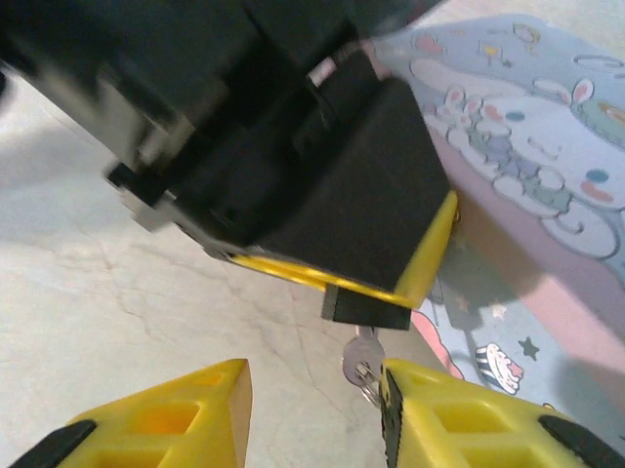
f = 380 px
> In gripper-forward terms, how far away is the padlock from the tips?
The fingertips would draw level with the padlock after a forward move of 3 centimeters.
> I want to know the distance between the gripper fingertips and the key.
The distance separating the key from the fingertips is 3 centimeters.
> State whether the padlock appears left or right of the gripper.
With the gripper as reference, the padlock sits to the right.
